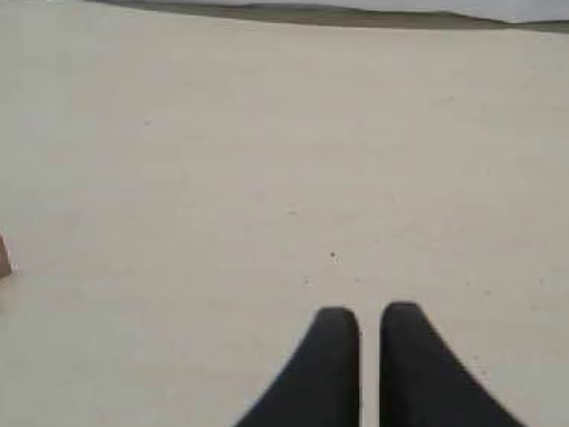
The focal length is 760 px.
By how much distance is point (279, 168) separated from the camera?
48.8 cm

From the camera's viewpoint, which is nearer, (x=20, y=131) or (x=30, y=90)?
(x=20, y=131)

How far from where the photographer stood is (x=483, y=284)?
393 mm

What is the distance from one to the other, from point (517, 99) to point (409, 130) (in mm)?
97

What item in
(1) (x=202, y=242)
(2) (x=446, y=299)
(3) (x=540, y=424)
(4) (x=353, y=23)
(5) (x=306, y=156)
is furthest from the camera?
(4) (x=353, y=23)

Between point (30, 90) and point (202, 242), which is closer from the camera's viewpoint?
point (202, 242)

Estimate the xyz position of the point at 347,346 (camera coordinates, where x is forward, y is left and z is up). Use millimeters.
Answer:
(101, -8, -18)

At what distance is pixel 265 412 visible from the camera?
0.280 ft

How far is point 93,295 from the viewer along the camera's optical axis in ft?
1.293

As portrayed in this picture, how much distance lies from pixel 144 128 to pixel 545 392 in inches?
12.70

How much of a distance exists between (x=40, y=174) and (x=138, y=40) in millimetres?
214

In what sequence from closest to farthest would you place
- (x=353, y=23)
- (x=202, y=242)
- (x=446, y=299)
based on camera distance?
1. (x=446, y=299)
2. (x=202, y=242)
3. (x=353, y=23)

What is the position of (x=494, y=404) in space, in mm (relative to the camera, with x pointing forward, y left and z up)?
(84, -23, -21)

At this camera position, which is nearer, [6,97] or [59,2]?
[6,97]

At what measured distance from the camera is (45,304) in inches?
15.35

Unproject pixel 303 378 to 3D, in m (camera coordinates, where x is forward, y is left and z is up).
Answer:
(0.093, -0.002, -0.020)

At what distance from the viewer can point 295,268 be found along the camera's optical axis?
406 millimetres

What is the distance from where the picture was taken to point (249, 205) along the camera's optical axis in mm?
456

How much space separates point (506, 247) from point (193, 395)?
0.622 ft

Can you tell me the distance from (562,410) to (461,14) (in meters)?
0.424

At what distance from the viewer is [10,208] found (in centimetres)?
45.7

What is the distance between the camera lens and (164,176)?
1.582ft

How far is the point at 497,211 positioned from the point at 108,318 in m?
0.226
